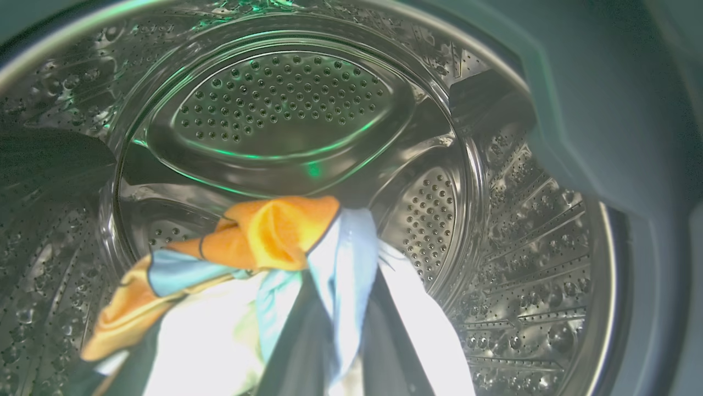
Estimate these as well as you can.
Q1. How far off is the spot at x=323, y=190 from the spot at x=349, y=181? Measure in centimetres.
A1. About 3.5 cm apart.

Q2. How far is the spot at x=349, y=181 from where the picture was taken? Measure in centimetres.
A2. Around 34.4 cm.

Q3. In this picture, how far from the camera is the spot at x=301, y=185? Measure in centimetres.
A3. 33.8 cm or so.

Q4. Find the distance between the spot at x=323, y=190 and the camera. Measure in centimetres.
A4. That's 33.9 cm.

